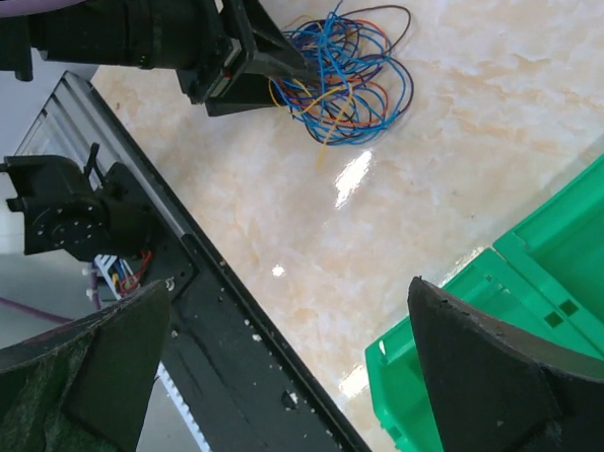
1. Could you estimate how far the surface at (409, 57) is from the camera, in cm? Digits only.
34.9
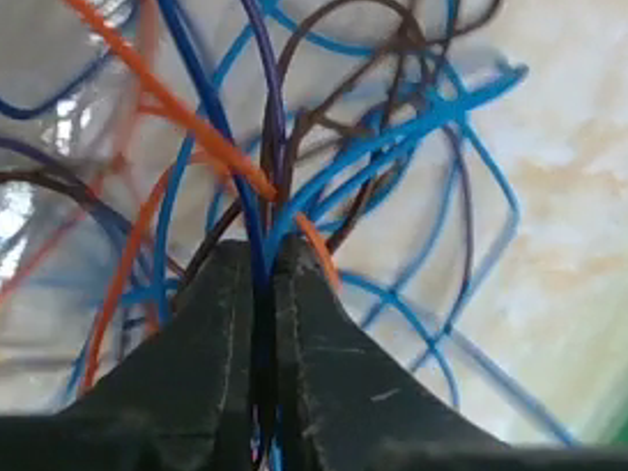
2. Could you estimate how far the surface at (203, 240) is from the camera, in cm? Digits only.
20.2
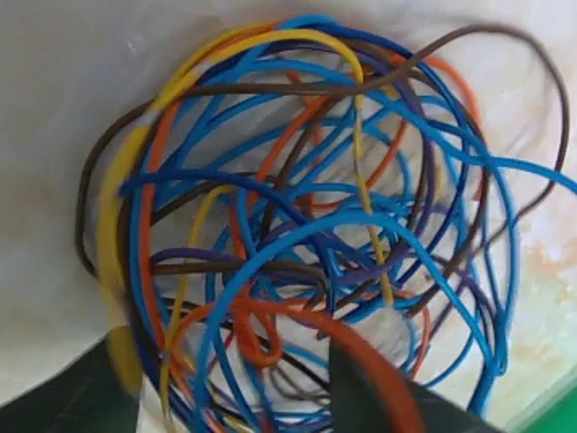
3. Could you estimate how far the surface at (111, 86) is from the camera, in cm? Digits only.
11.7
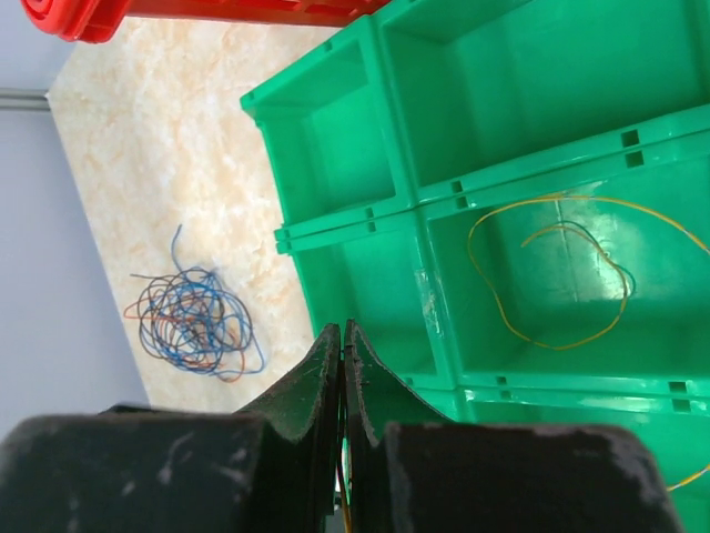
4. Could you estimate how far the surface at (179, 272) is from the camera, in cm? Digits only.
63.3
